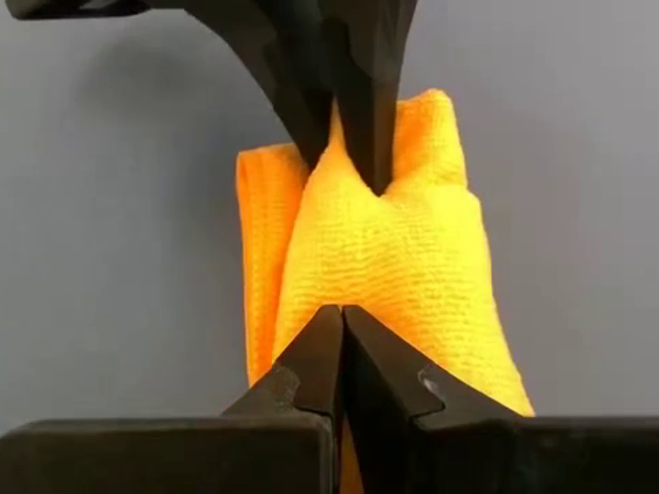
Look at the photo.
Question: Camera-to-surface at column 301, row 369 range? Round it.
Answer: 7 cm

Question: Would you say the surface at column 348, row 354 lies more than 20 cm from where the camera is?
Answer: No

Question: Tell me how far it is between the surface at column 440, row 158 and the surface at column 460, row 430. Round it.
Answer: 9 cm

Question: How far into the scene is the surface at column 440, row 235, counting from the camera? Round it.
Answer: 11 cm

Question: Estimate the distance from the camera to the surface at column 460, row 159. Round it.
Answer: 13 cm

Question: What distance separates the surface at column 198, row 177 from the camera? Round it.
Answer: 14 cm

